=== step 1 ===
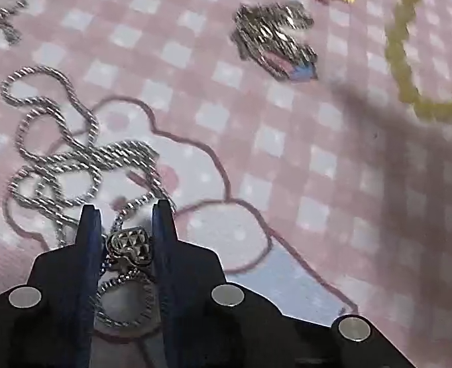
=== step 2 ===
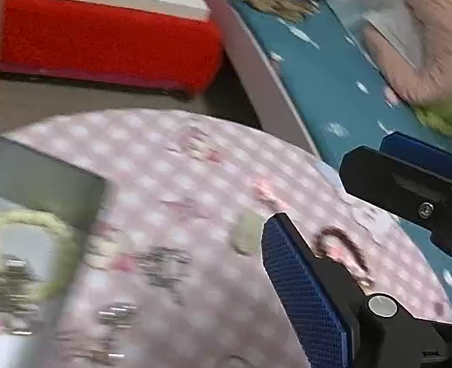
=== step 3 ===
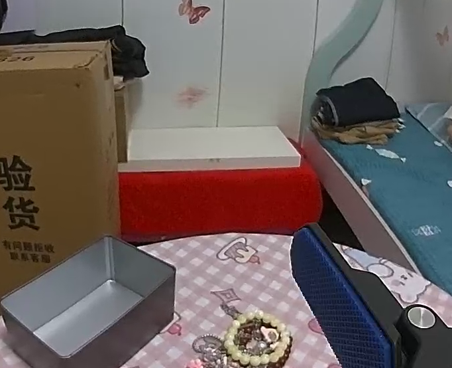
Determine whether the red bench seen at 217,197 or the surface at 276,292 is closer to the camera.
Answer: surface at 276,292
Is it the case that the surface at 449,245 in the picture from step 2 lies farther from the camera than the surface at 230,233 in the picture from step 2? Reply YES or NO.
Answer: NO
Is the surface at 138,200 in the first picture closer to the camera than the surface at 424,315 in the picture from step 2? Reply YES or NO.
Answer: YES
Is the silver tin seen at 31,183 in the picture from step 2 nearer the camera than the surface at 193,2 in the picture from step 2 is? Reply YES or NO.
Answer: YES
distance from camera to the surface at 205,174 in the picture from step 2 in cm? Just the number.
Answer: 36.7
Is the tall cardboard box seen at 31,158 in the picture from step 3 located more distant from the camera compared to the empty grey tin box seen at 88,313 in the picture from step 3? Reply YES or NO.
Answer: YES
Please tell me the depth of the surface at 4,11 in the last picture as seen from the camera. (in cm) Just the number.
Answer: 121.8
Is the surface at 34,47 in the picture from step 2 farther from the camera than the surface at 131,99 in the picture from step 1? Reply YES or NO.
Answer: YES
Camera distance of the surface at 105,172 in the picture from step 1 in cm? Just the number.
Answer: 13.9
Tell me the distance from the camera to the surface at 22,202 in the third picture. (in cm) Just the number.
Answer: 96.8
